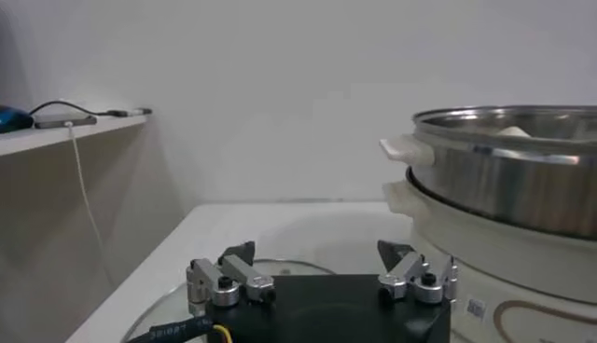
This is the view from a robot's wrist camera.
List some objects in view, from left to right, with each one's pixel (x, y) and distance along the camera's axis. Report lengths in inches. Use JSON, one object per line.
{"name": "blue computer mouse", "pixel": [11, 118], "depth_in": 17.6}
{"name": "white electric cooker", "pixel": [516, 284], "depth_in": 10.5}
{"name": "stainless steel steamer pot", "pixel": [532, 167], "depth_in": 9.0}

